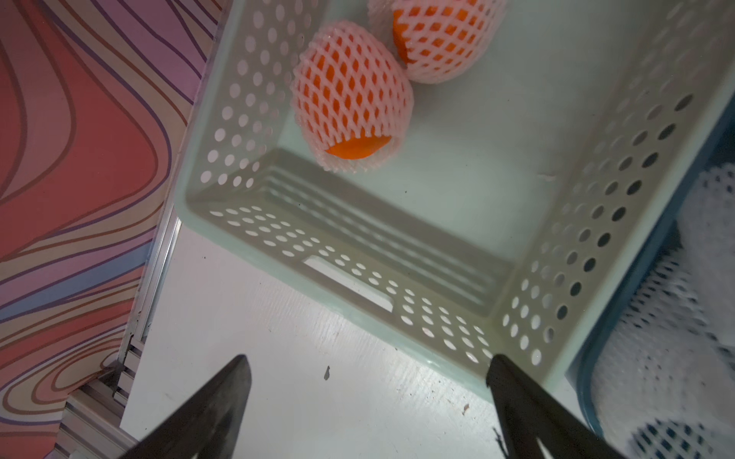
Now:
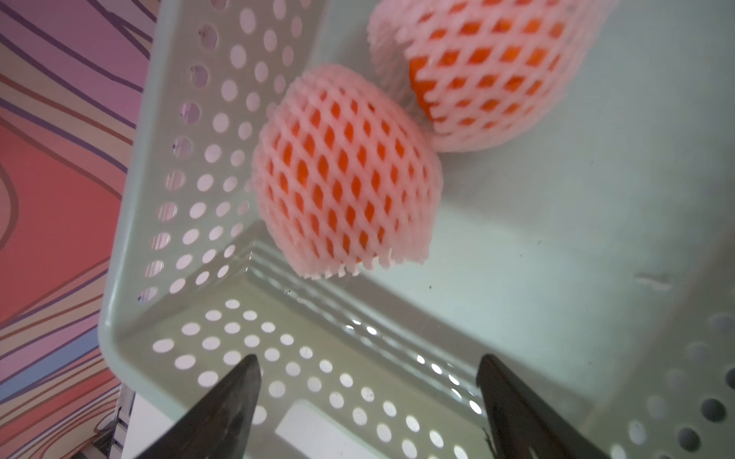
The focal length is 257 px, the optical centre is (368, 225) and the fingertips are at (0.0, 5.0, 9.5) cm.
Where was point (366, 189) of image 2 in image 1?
[369, 82]
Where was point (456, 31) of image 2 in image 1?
out of view
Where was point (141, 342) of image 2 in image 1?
[202, 208]
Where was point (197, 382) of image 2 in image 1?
[246, 233]
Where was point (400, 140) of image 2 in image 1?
[388, 61]
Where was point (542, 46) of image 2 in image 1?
[464, 7]
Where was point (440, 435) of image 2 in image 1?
[412, 292]
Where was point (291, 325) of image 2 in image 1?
[301, 226]
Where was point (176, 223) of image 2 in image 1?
[230, 125]
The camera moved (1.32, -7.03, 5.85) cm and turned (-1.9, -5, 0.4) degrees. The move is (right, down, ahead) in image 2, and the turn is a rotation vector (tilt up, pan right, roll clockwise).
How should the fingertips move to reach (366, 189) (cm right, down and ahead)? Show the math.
Match in image 1: (369, 82)
Lens distortion: small, but non-square pixels can throw off triangulation
Depth ~ 8.5 cm
Right of the camera = (x - centre x) * depth / focal length = (366 - 368) * 8.5 / 257 = -0.1 cm
Down from the camera = (y - centre y) * depth / focal length = (189 - 225) * 8.5 / 257 = -1.2 cm
Offset = (right, down, depth) - fingertips = (-0.1, -1.2, 8.5) - (0.0, 5.0, 9.5) = (-0.1, -6.2, -1.0) cm
Between the fingers? no
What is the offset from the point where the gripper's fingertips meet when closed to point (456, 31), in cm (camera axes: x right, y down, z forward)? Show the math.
Match in image 1: out of view, so can't triangulate
Depth ~ 7.8 cm
Right of the camera ~ 2.7 cm
Down from the camera ~ -5.6 cm
Offset = (right, down, depth) - fingertips = (2.7, -5.6, 7.8) - (0.0, 5.0, 9.5) = (2.7, -10.6, -1.7) cm
Between the fingers? no
